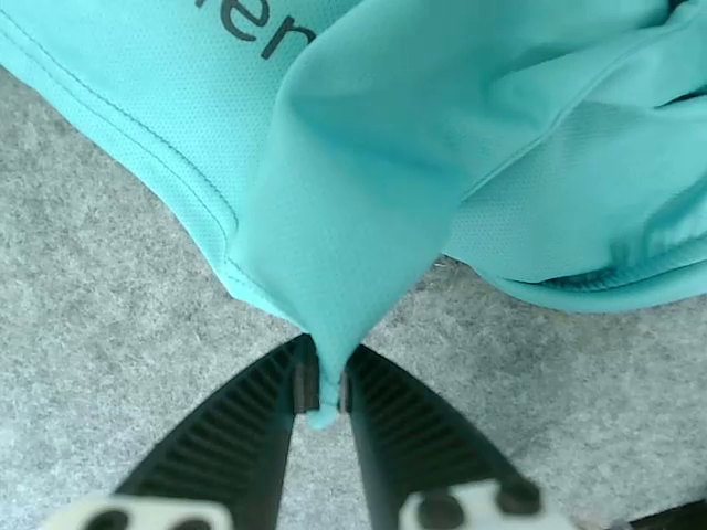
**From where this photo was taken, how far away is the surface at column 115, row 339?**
20.1 cm

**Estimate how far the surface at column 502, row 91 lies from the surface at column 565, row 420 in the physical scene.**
15.6 cm

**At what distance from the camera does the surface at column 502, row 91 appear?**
14.6 cm

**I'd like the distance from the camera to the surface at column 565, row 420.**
22.8 cm

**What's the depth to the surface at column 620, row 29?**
14.1 cm

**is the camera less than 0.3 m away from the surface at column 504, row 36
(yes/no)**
Yes

